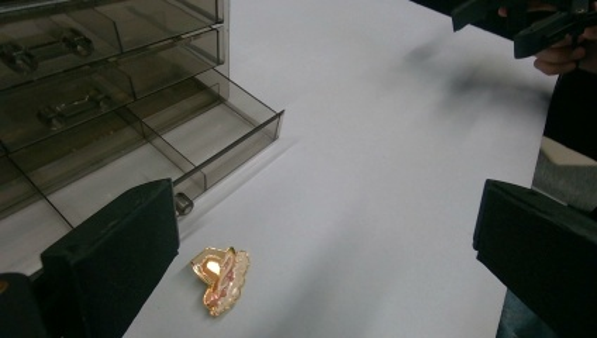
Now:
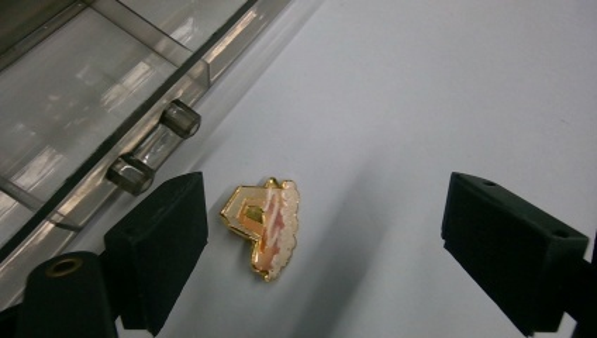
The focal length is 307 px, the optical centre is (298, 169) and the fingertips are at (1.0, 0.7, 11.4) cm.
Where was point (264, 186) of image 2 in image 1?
[224, 251]
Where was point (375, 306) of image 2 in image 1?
out of view
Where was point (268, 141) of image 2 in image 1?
[236, 226]
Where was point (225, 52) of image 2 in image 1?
[218, 169]
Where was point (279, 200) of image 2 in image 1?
[233, 261]
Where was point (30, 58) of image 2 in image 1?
[108, 167]
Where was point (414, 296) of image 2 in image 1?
out of view
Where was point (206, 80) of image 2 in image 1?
[203, 185]
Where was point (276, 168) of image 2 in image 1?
[237, 243]
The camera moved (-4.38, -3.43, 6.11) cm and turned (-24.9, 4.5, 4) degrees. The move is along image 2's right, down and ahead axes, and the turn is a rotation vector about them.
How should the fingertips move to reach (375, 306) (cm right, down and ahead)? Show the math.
Same point in image 1: out of view, so can't triangulate
Depth by eye ≈ 12.1 cm
Right of the camera = (x - centre x) · depth / focal length = (375 - 298) · 12.1 / 307 = 3.0 cm
Down from the camera = (y - centre y) · depth / focal length = (306 - 169) · 12.1 / 307 = 5.4 cm
Offset = (right, down, depth) - fingertips = (3.0, 5.4, 12.1) - (1.0, 0.7, 11.4) = (2.0, 4.7, 0.7) cm
If I closed now, would that point be between the fingertips? no
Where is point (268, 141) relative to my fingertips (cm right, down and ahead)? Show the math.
Same point in image 1: (236, 226)
Lens distortion: small
Without the rotation = (236, 226) rotated by (24.9, -4.5, -4) degrees = (209, 95)
Parallax in x = 209 - 268 = -59 px
Pixels from centre = 209 - 298 = -89 px
Depth = (focal length · move right - pixels from centre · move ahead) / parallax = (307 · (-4.38) - (-89) · 6.11) / (-59) = (-1344.66 - (-543.79)) / (-59) = -800.87 / (-59) = 13.6 cm
Right of the camera = (x - centre x) · depth / focal length = (268 - 298) · 13.6 / 307 = -1.3 cm
Down from the camera = (y - centre y) · depth / focal length = (141 - 169) · 13.6 / 307 = -1.2 cm
Offset = (right, down, depth) - fingertips = (-1.3, -1.2, 13.6) - (1.0, 0.7, 11.4) = (-2.3, -1.9, 2.2) cm
If I closed now, would that point be between the fingertips? no
